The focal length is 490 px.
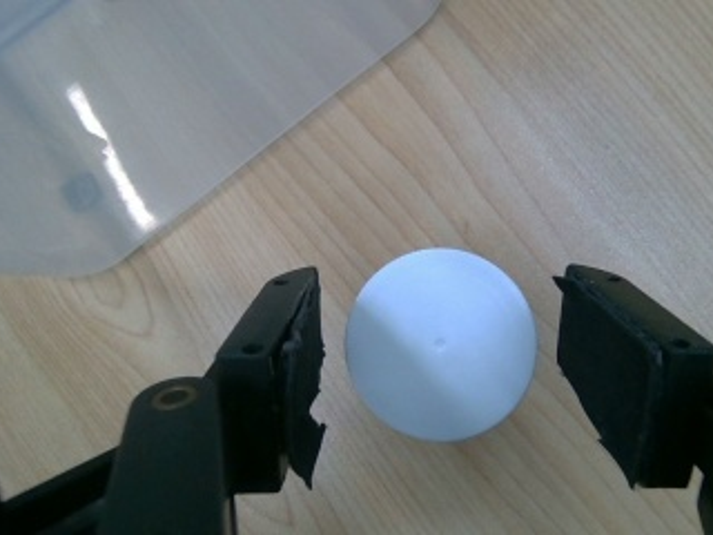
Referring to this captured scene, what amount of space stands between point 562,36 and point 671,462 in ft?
0.452

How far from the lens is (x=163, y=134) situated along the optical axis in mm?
167

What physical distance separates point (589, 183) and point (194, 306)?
0.134 metres

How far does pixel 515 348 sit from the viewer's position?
0.322ft

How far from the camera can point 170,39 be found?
0.169 metres

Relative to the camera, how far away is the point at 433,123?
15.6 centimetres

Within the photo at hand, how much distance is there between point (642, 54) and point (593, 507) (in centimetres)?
14.5

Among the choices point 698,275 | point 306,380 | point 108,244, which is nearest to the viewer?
point 306,380

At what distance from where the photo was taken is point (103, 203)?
0.168m

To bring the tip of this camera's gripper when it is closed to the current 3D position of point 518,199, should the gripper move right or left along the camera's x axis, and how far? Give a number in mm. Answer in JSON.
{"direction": "right", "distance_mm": 33}

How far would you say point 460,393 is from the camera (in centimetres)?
9.9

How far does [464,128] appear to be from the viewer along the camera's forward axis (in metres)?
0.155

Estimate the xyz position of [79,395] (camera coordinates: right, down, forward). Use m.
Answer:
(-0.090, 0.042, 0.166)

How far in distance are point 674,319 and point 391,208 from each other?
0.097 metres

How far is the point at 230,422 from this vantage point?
2.82 inches

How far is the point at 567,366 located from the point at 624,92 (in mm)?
106

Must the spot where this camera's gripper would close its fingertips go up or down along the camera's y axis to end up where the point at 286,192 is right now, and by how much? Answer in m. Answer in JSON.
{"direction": "up", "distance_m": 0.031}

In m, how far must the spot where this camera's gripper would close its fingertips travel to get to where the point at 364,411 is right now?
0.059

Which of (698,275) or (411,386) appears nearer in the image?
(411,386)

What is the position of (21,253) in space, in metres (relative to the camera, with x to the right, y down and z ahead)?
(-0.111, -0.005, 0.171)

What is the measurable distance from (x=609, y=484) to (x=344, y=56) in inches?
6.30

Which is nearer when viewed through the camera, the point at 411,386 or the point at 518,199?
the point at 411,386

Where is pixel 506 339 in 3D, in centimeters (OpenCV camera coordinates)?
(3.1, 1.5, 9.8)

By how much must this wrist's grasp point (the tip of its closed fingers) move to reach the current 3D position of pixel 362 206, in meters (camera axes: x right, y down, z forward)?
(-0.017, -0.026, 0.046)

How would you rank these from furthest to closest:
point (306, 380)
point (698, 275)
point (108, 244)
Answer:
1. point (108, 244)
2. point (698, 275)
3. point (306, 380)

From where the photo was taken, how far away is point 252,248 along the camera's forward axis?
16.1cm
